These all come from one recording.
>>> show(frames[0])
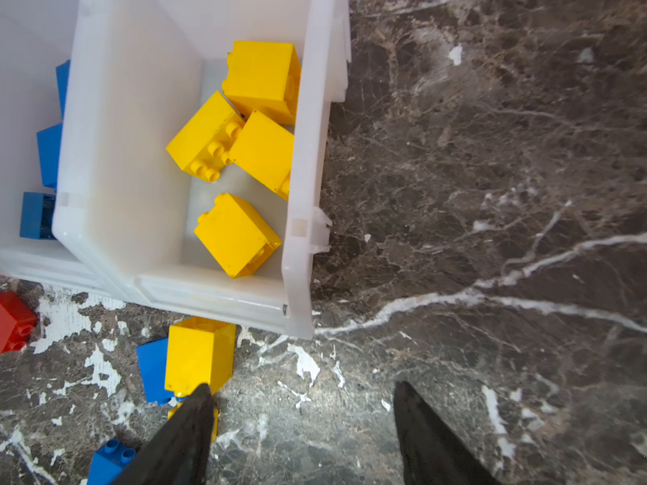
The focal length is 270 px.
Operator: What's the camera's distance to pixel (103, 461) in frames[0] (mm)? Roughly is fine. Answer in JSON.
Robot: {"result_mm": 189}
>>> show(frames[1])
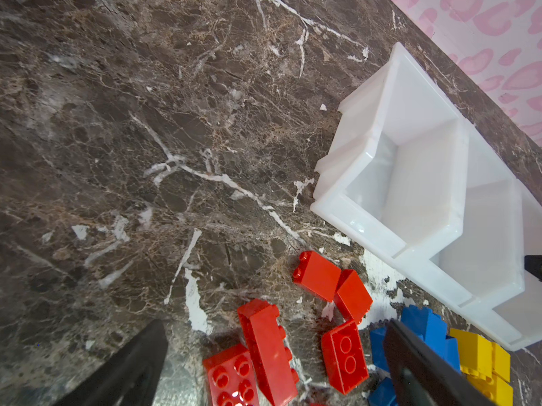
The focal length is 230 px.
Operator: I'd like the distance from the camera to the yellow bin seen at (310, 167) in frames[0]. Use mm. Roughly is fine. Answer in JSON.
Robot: {"result_mm": 108}
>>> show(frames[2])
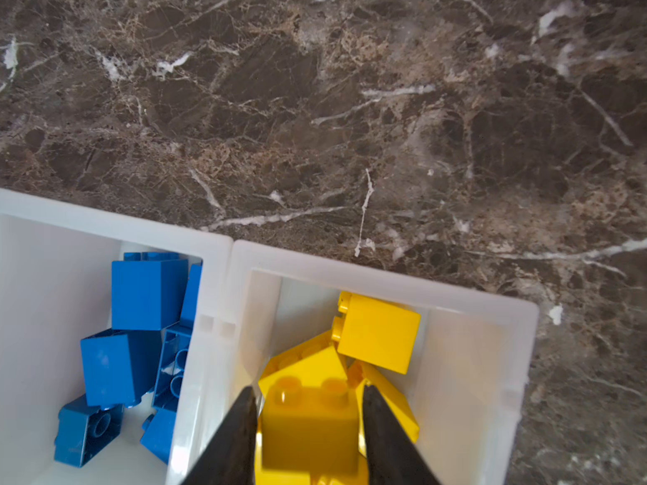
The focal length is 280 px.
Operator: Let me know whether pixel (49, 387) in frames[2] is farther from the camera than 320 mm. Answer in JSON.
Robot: {"result": false}
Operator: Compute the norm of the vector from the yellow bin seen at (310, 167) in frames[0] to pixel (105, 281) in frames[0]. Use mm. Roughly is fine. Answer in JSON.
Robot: {"result_mm": 142}
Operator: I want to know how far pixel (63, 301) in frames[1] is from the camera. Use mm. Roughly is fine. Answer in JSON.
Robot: {"result_mm": 146}
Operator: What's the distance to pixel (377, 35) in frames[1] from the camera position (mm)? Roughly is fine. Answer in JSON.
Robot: {"result_mm": 365}
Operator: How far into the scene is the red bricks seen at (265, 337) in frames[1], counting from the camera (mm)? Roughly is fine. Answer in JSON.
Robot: {"result_mm": 167}
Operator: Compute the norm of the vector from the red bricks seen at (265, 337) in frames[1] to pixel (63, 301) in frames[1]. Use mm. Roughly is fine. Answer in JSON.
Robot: {"result_mm": 132}
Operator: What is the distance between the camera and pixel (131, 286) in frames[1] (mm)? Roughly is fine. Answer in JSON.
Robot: {"result_mm": 163}
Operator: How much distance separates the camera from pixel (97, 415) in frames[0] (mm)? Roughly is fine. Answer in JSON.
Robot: {"result_mm": 208}
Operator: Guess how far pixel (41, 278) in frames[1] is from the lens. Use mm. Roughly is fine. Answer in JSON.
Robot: {"result_mm": 143}
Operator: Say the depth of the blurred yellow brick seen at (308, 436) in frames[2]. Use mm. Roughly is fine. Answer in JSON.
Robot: {"result_mm": 83}
